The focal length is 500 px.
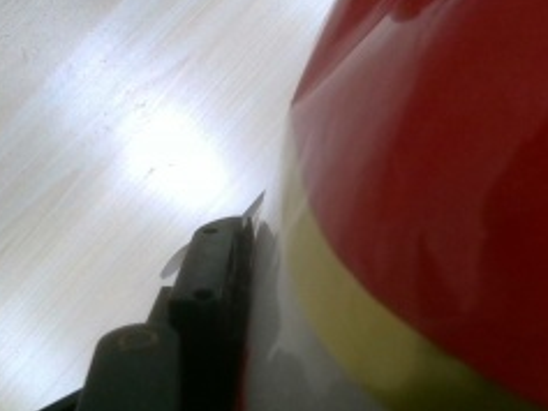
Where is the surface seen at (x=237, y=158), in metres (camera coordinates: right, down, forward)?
(-0.036, -0.045, 0.488)

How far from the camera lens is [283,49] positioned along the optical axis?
1.293 feet

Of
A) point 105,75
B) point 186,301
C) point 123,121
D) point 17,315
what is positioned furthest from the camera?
point 17,315

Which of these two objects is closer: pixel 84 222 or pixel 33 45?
pixel 33 45

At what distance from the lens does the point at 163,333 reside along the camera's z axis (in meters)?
0.07

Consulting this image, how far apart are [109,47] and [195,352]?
19.5cm

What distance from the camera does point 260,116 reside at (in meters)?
0.46

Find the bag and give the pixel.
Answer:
(532,181)

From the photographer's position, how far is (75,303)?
0.40m

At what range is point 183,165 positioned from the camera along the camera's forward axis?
0.40 m

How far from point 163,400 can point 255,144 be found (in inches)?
17.74

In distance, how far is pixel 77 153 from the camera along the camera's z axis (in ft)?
0.91

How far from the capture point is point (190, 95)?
13.07 inches

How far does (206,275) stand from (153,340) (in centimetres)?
1.8

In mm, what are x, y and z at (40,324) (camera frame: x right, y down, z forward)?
(-171, 87, 363)

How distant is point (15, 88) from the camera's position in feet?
0.68

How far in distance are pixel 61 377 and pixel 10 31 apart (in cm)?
30.2

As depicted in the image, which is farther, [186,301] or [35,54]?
[35,54]
